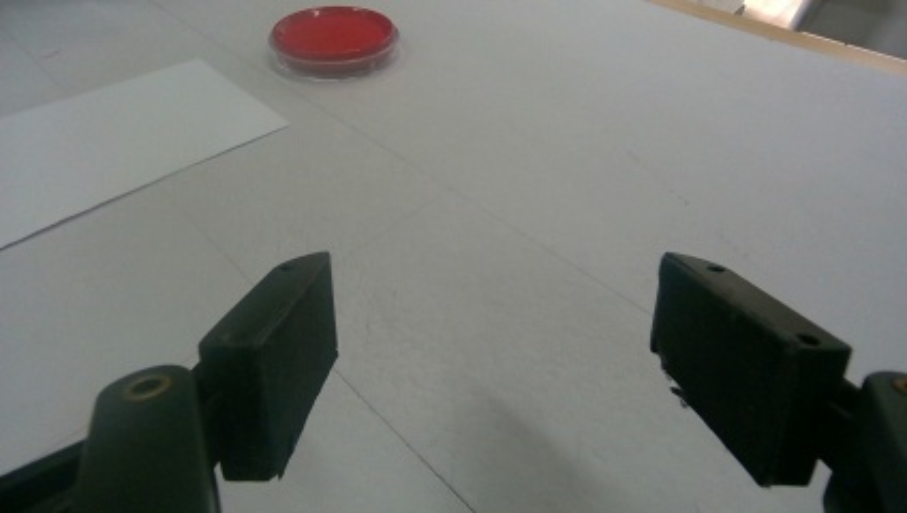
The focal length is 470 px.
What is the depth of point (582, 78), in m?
0.29
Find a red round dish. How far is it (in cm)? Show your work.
Pixel: (328, 39)
Edge pixels: (272, 40), (394, 40)
Apparent span = 394 - 272 = 122 px
True span ≈ 7.3 cm
Depth = focal length × true span / apparent span = 470 × 7.3 / 122 = 28.1 cm
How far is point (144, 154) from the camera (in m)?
0.22
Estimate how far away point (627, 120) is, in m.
0.26
